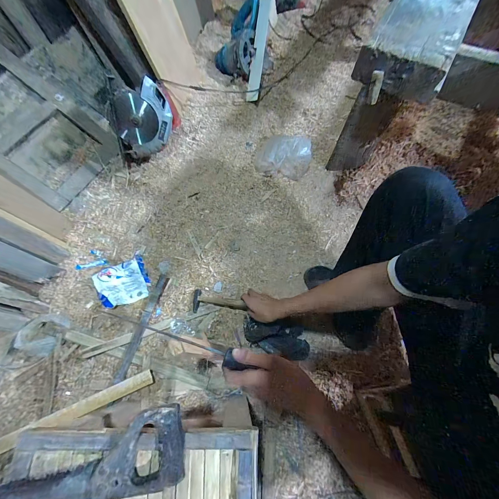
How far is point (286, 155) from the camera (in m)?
0.895
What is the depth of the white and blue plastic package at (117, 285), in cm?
78.6
